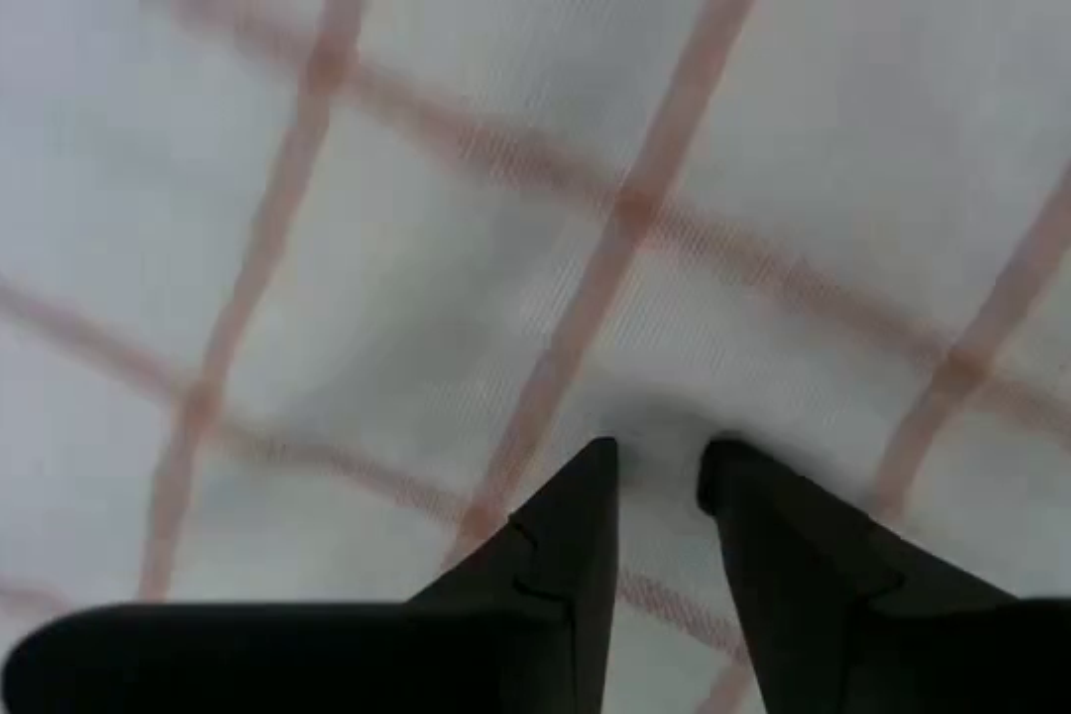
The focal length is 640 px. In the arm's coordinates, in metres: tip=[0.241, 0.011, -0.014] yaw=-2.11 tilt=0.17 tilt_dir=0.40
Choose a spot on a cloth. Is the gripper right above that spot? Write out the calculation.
Cloth: at (409, 238)
Going straight down, the gripper lands at: (674, 468)
Gap right in the image: about -0.042 m
Gap up in the image: about 0.038 m
Image right, in the arm's axes = (cos(yaw), sin(yaw)) = (cos(-2.11), sin(-2.11)) = (-0.513, -0.858)
Image up, in the arm's axes = (-sin(yaw), cos(yaw)) = (0.858, -0.513)
Move = gap right * image right + gap up * image up = -0.042 * (-0.513, -0.858) + 0.038 * (0.858, -0.513) = (0.054, 0.017) m
Target = tip + move = (0.241, 0.011) + (0.054, 0.017) = (0.295, 0.028) m
Length of the move = sqrt(0.054^2 + 0.017^2) = 0.057 m
Lined up (within 0.02 m)? 0.057 >= 0.02, so no
